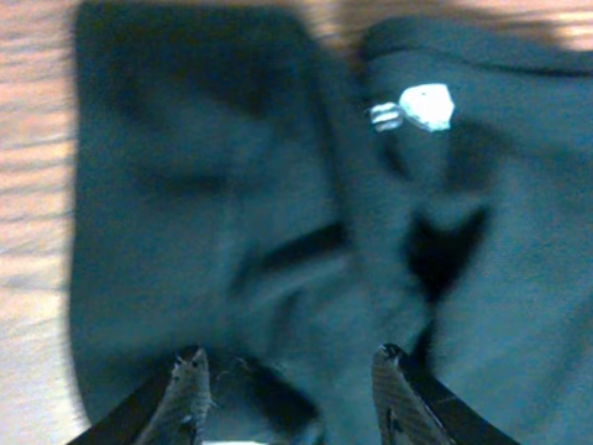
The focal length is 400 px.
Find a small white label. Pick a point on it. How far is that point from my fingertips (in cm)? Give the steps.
Where the fingertips would meet: at (288, 365), depth ≈ 9.5 cm
Small white label: at (425, 100), depth ≈ 15.6 cm
Ahead = object depth − fingertip depth = 15.6 − 9.5 = 6.1 cm
Right of the fingertips ≈ 5.3 cm
Down from the fingertips ≈ -8.2 cm
Total distance = √(ahead² + right² + down²) = √(6.1² + 5.3² + (-8.2)²) = 11.5 cm
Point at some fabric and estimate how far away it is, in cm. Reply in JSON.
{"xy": [295, 239], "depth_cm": 17.5}
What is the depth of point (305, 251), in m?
0.176
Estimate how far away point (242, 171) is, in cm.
16.6
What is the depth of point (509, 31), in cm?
17.1
